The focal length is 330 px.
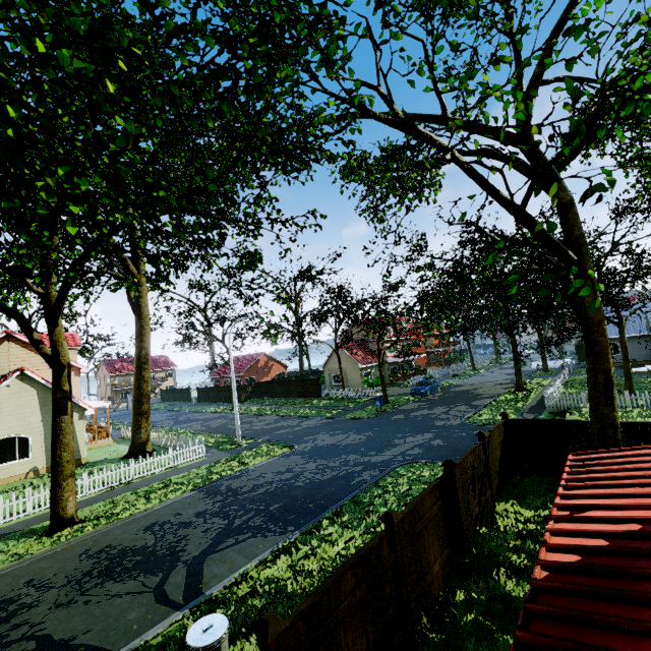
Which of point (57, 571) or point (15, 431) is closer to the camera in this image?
point (57, 571)

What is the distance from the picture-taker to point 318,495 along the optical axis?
41.3ft

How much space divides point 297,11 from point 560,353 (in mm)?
60409

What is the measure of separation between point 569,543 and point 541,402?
2537 centimetres

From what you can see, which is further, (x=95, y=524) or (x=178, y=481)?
(x=178, y=481)

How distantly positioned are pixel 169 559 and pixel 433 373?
135ft

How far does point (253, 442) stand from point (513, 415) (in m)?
17.1

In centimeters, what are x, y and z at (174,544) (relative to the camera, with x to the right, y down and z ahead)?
(-478, 694, 1030)

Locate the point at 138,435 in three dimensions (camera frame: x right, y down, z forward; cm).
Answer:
(-1223, 723, 2133)

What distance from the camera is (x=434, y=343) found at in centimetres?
6062

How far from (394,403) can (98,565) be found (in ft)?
79.6

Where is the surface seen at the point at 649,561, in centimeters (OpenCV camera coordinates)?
(205, 150, 206)

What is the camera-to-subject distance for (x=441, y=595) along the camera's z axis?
6.77 meters

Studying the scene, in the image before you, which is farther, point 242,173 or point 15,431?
point 15,431

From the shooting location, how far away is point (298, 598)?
7.19 metres

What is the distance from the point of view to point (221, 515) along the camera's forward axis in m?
12.0

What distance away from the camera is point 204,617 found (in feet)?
18.7

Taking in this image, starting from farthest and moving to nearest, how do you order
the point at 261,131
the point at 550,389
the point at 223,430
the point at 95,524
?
the point at 223,430, the point at 550,389, the point at 95,524, the point at 261,131

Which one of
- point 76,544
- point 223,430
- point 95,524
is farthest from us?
point 223,430

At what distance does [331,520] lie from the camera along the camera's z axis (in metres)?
10.4

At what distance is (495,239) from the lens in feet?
32.7

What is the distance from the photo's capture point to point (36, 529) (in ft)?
40.9

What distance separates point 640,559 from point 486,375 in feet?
150
